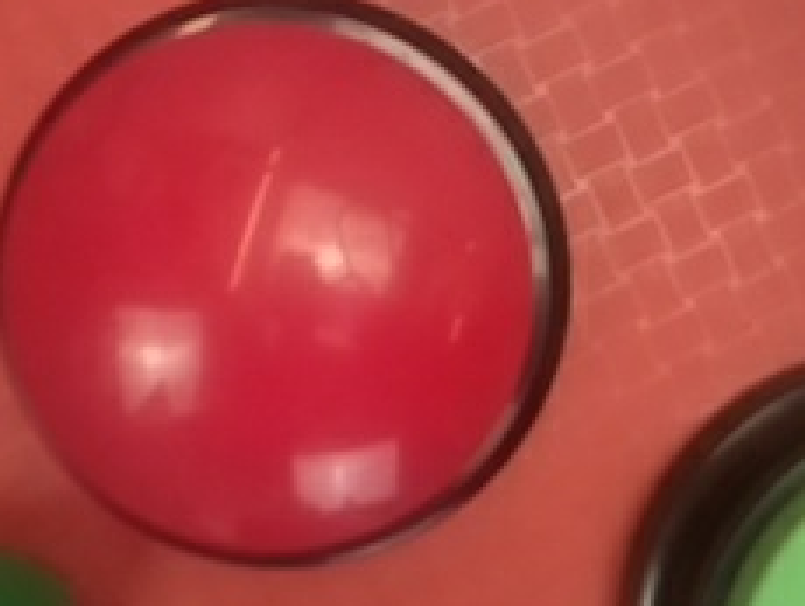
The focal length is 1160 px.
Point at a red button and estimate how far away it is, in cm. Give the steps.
Location: (274, 281)
Opposite edges: (28, 410), (531, 142)
Apparent size = √((531 − 28)² + (410 − 142)²) = 570 px
True size ≈ 7.8 cm
Depth = focal length × true size / apparent size = 1160 × 7.8 / 570 = 15.9 cm
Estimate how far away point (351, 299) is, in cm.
15.0
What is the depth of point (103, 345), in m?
0.149
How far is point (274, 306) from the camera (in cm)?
14.8
